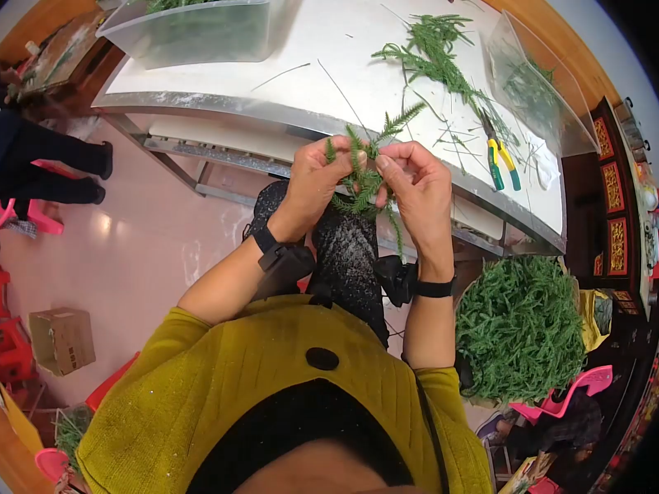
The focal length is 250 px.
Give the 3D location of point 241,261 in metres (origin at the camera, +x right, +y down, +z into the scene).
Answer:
(-0.105, 0.017, 0.288)

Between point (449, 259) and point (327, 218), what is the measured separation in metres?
0.30

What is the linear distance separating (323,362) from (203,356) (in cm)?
12.5

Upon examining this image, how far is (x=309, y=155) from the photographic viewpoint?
0.26m

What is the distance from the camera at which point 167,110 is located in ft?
0.98

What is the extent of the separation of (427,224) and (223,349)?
22.8 centimetres

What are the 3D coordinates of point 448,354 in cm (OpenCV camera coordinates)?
(17.2, 14.9, 30.5)

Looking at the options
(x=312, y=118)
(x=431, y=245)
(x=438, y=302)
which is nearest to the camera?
(x=431, y=245)

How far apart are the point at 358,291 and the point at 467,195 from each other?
258 millimetres

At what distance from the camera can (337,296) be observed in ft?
1.53

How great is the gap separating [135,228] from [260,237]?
1044mm

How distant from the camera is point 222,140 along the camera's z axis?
0.51 meters

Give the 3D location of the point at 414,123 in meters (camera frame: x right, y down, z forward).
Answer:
(0.136, -0.189, 0.340)

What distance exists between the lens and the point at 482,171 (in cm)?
35.3

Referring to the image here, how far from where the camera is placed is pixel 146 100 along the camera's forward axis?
284 millimetres

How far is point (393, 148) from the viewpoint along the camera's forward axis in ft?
0.79

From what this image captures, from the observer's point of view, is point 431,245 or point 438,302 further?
point 438,302

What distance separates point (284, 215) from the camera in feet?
0.85

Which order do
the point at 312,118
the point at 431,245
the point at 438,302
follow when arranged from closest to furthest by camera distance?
the point at 431,245
the point at 438,302
the point at 312,118

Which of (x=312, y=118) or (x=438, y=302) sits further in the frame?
(x=312, y=118)

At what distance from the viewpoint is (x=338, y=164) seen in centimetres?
25.6

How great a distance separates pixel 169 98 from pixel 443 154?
17.23 inches
